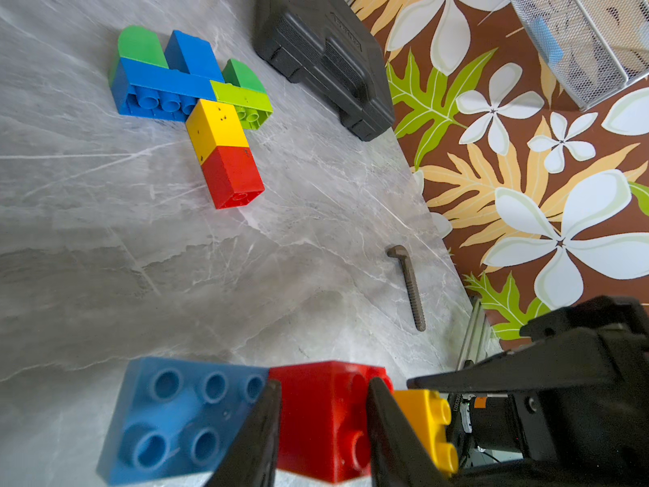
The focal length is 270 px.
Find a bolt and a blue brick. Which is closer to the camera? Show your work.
Bolt: at (409, 287), depth ≈ 42.1 cm
Blue brick: at (179, 413), depth ≈ 8.4 cm
Comparison: 8.4 < 42.1
Closer to the camera: blue brick
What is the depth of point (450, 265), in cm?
59.5
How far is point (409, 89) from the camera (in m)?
0.621
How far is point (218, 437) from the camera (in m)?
0.087
